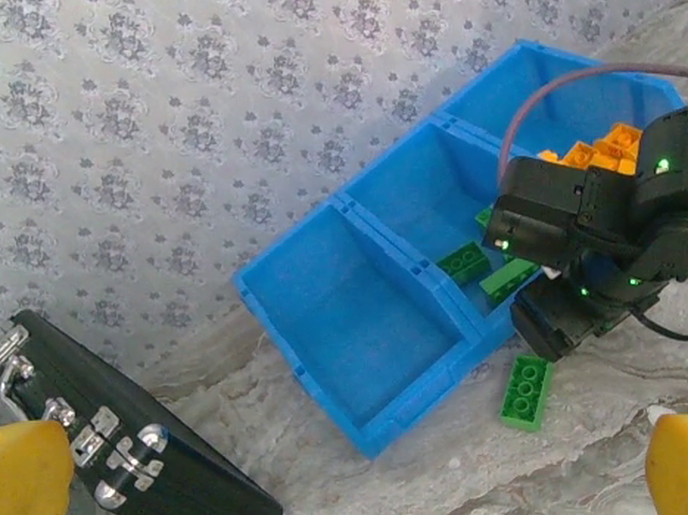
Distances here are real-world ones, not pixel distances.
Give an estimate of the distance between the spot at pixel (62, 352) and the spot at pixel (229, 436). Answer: 21.7 centimeters.
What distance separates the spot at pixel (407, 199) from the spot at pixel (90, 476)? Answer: 45.1 centimeters.
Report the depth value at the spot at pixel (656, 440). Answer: 9.2 centimeters.
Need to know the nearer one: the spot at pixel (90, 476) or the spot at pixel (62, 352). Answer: The spot at pixel (90, 476).
